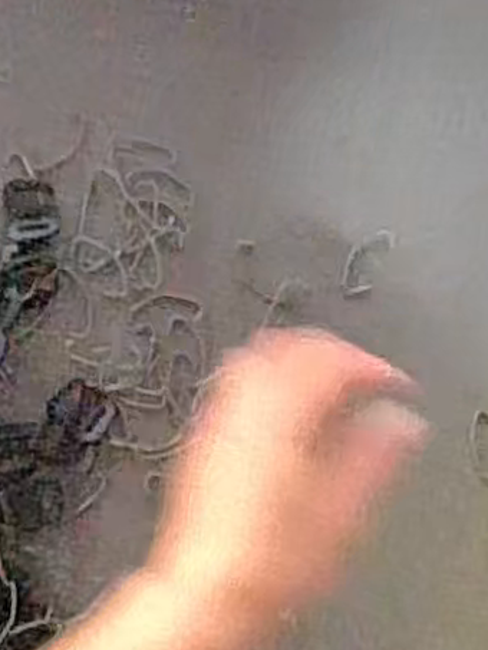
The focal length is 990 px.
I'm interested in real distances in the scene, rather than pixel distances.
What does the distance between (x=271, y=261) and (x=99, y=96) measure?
0.122 metres

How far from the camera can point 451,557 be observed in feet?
1.740

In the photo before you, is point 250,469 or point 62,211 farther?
point 62,211

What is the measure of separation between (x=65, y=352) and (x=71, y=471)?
0.061 meters

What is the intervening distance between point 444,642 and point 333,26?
0.329 m

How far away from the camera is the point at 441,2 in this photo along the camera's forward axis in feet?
1.799

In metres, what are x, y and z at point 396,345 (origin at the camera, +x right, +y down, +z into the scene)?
(0.080, 0.011, 0.529)

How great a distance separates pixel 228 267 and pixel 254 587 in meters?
0.211

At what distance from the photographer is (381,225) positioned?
0.530m

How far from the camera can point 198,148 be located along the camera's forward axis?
1.684ft

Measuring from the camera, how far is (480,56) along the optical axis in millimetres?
554

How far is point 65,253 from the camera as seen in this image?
1.646 ft

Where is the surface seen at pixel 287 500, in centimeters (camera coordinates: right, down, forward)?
(1.6, 6.4, 35.8)

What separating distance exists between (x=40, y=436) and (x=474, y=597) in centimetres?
24.4

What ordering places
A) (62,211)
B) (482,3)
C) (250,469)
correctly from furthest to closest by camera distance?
(482,3) > (62,211) > (250,469)

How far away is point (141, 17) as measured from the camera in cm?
51.2

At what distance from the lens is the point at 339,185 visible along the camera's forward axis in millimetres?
527

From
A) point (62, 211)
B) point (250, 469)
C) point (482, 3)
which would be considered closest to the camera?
point (250, 469)

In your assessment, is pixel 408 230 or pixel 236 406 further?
pixel 408 230

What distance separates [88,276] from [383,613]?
238 millimetres

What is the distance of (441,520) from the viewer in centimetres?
53.2

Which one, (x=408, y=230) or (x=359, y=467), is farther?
(x=408, y=230)

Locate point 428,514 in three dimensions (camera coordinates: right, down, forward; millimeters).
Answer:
(97, 101, 531)
